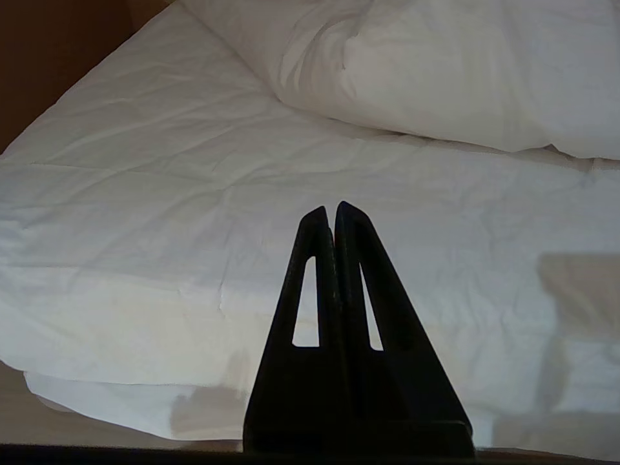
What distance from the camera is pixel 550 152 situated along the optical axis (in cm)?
58.1

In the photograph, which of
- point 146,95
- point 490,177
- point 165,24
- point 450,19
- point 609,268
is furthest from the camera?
point 165,24

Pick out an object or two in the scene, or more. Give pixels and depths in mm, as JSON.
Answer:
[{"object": "duvet", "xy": [494, 70], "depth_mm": 489}]

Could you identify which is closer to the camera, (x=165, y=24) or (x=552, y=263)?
(x=552, y=263)

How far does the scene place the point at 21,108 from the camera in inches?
61.60

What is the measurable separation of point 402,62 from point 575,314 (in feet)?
1.09

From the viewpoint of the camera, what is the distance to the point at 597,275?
446 mm

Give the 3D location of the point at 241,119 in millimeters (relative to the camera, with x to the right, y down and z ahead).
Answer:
(-107, -174, 649)

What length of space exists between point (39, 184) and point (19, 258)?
10.4 cm

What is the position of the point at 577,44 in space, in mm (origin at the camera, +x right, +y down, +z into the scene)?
(286, -202, 465)

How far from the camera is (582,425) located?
0.49m

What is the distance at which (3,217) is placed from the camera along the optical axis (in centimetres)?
49.3

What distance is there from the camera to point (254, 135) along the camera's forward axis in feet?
2.01

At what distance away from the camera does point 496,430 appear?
0.52 metres

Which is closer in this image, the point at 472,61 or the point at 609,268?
the point at 609,268

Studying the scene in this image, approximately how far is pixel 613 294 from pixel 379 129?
1.151 feet

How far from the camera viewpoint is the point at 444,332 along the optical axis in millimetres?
440

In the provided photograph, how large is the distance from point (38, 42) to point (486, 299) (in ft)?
6.28
